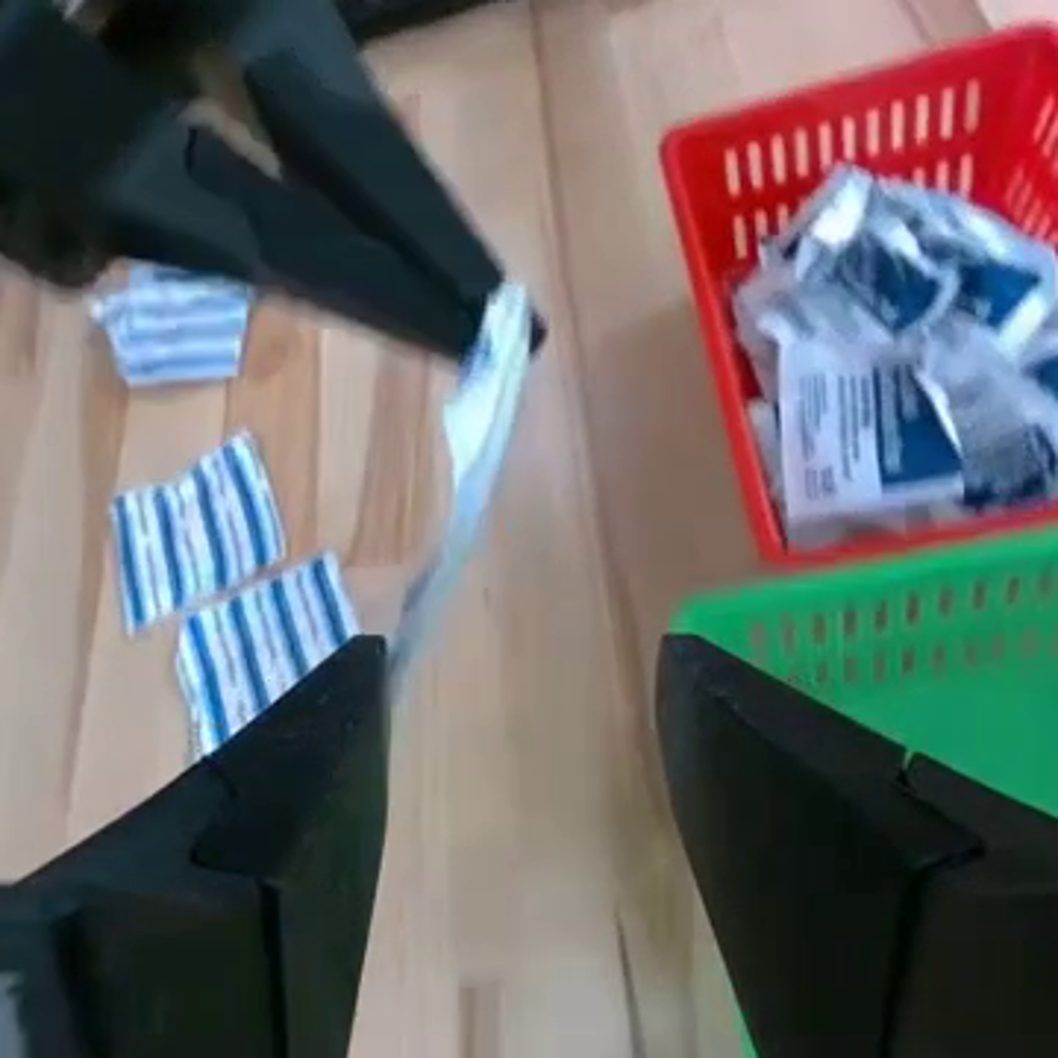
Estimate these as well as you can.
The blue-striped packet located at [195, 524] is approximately 63 mm in width.
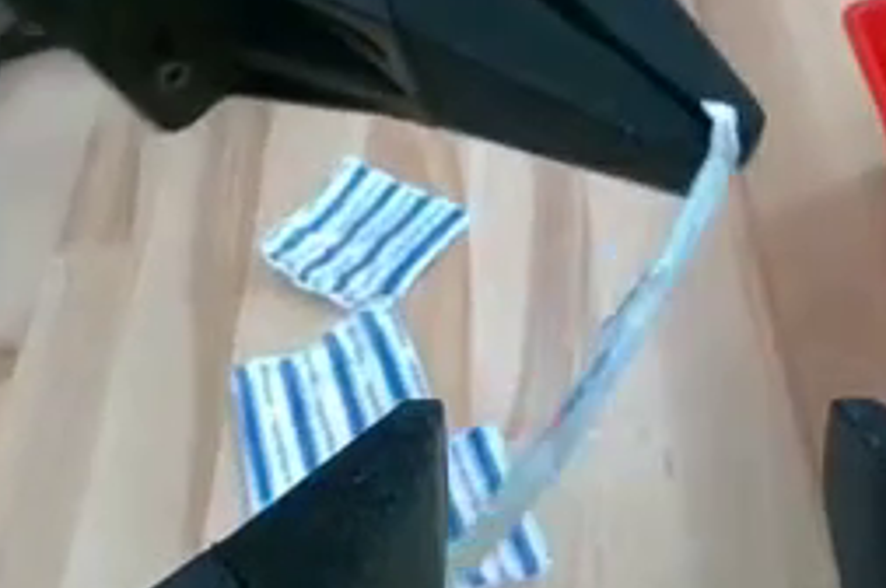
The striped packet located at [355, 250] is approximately 56 mm in width.
